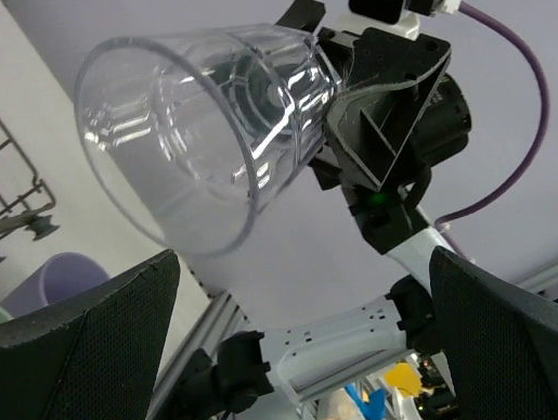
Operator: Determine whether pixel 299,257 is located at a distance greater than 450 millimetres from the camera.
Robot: yes
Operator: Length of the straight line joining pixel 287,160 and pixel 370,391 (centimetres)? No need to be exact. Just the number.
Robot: 126
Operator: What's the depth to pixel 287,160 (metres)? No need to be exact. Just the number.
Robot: 0.17
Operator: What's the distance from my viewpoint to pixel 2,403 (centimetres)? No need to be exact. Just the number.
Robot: 7
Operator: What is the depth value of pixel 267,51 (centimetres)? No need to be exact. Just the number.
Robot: 16
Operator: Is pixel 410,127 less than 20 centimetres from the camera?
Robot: no
